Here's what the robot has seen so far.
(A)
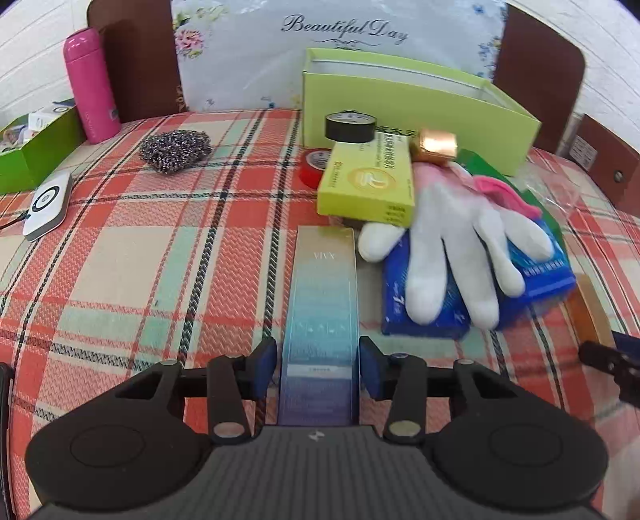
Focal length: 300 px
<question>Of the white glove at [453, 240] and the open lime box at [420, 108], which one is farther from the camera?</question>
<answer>the open lime box</answer>
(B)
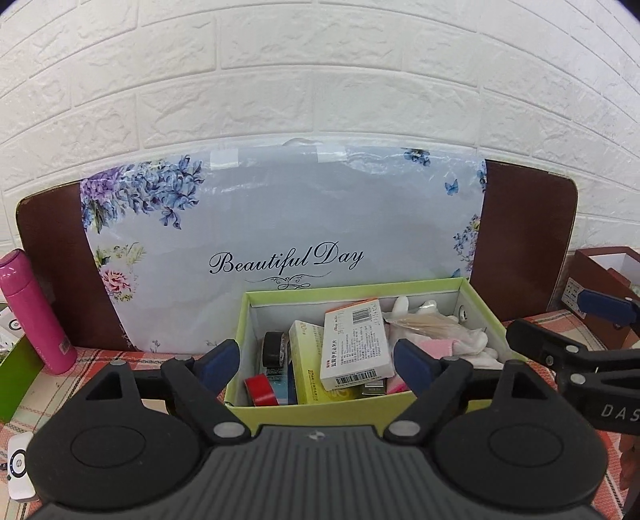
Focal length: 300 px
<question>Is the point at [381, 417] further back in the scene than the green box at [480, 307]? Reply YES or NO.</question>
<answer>NO</answer>
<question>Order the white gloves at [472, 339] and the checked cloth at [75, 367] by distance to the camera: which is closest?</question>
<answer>the white gloves</answer>
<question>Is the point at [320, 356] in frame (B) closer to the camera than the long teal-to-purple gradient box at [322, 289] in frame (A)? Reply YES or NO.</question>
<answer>NO</answer>
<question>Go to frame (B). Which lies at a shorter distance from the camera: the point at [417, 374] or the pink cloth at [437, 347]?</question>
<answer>the point at [417, 374]</answer>
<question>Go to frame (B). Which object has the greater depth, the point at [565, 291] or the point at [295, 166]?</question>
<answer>the point at [565, 291]</answer>
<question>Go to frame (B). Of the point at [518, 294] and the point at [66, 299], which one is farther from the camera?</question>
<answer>the point at [518, 294]</answer>
